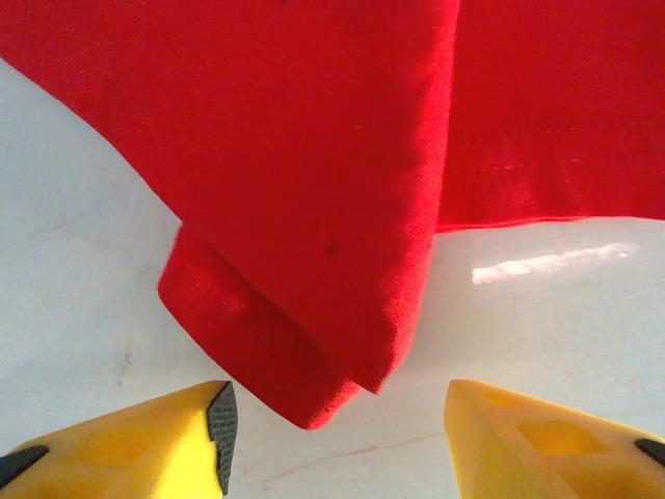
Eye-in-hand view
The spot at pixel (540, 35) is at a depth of 8.4 cm.
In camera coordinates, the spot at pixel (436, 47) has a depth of 8.1 cm.
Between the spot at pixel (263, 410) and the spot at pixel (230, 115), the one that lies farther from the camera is the spot at pixel (263, 410).
